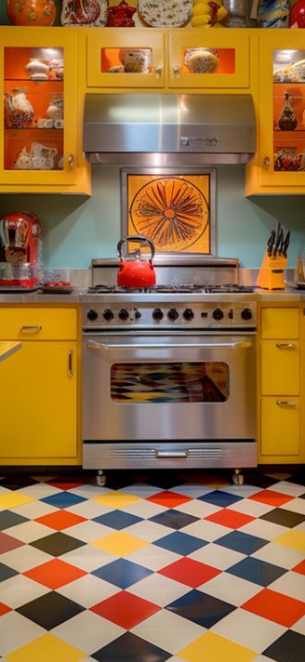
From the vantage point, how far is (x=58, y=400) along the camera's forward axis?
3.36 metres

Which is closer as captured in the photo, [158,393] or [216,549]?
[216,549]

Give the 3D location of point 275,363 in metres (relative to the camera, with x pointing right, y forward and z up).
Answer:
(0.60, 3.36, -0.16)

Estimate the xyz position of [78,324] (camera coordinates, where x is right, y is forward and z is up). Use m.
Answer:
(-0.36, 3.33, 0.03)

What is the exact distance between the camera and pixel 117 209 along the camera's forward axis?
12.8 feet

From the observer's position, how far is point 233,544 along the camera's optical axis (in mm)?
2605

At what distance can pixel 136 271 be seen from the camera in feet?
11.4

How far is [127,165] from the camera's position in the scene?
3.84 meters

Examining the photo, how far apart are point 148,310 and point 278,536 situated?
1188 millimetres

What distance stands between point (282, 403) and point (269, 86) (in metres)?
1.65

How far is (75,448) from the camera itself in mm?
3384

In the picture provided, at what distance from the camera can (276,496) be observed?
10.5 ft

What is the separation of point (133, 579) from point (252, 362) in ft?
4.39

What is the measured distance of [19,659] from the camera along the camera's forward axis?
1.85 m

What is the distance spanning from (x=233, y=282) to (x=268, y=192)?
0.56m

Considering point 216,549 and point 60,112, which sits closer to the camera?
point 216,549

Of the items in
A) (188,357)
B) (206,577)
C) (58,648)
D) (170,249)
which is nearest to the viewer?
(58,648)

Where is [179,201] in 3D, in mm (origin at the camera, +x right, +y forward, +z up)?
(152, 3879, 743)

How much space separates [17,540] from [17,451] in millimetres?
796

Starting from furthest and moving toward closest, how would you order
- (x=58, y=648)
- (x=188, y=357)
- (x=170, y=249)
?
(x=170, y=249) > (x=188, y=357) > (x=58, y=648)

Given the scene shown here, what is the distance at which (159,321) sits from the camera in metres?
3.29

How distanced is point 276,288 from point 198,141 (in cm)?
85

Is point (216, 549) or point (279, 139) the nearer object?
point (216, 549)
